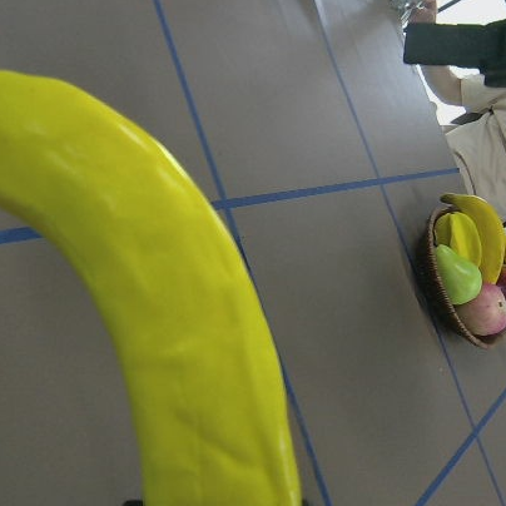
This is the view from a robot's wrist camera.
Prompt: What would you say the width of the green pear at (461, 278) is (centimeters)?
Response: 5.3

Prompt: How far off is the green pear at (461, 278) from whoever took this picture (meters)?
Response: 0.852

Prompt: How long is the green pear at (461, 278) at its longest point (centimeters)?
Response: 8.0

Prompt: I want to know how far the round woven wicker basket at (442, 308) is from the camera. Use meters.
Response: 0.875

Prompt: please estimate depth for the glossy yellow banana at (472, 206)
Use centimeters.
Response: 93.5

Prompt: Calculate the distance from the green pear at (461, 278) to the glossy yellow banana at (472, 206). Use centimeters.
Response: 14.8

